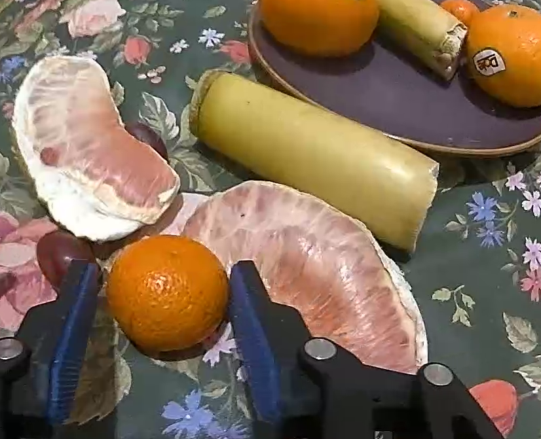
Query: Is pixel x=147, y=291 less than 0.05m away from where the picture was taken? Return a boolean.
Result: False
Query: am i right that pixel x=113, y=166 is further from camera than pixel x=160, y=59
Return a boolean.
Result: False
Query: Between pixel x=160, y=186 and pixel x=380, y=27, which is at greater depth?
Result: pixel x=380, y=27
Query: How much distance separates the camera from pixel x=284, y=48 (m)? Number only.
Result: 0.210
Query: Depth to pixel x=101, y=421, please. Report lengths in m. Number only.
Result: 0.106
Query: Calculate the distance from pixel x=160, y=59 to pixel x=147, y=291. Report lengths in m. Number only.
Result: 0.151
